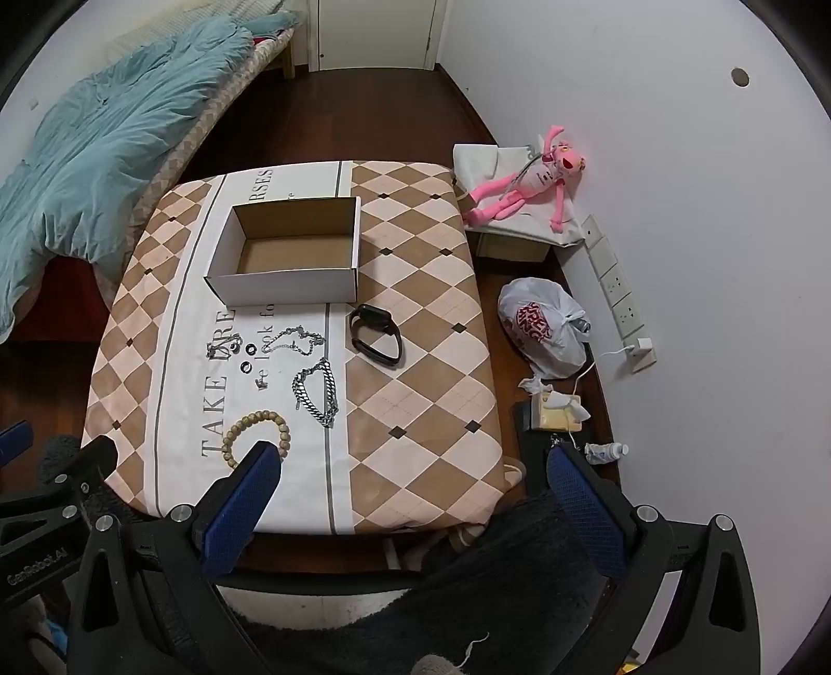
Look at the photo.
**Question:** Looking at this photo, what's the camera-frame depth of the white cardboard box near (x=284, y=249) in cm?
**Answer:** 40.5 cm

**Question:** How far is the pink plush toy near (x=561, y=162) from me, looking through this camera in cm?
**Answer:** 68.9 cm

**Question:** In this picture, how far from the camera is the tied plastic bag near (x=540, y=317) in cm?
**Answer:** 72.1 cm

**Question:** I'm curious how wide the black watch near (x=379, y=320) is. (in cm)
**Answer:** 6.5 cm

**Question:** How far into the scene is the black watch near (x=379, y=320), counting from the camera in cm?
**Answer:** 36.0 cm

